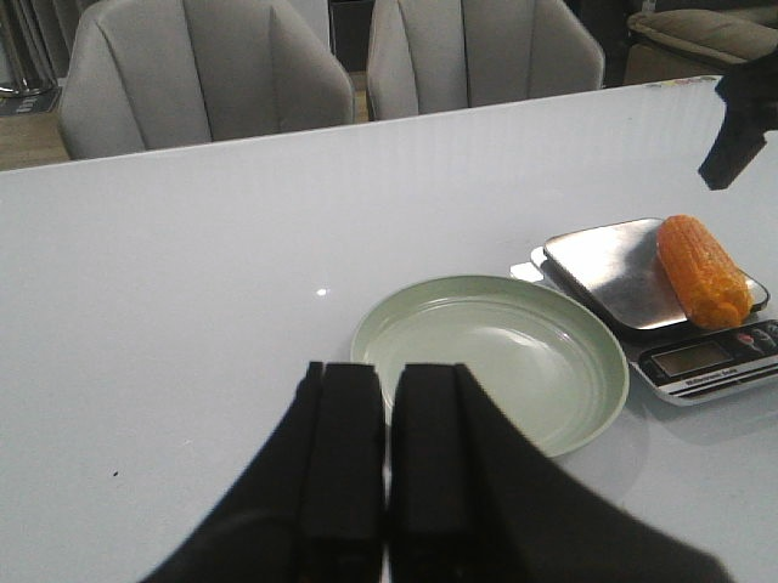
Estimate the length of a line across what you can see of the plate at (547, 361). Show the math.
Actual size: about 19.7 cm
Opposite edges: (359, 327), (627, 389)
Size in pixels = sqrt((627 - 359)^2 + (389 - 327)^2) = 275 px
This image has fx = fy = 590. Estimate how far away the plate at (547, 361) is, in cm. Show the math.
Depth = focal length * actual size / size in pixels = 590 * 19.7 / 275 = 42.3 cm
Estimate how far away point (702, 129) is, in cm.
86.9
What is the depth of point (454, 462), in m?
0.088
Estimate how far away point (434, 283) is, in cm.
51.6
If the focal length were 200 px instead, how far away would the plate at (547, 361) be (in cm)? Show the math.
Depth = focal length * actual size / size in pixels = 200 * 19.7 / 275 = 14.3 cm
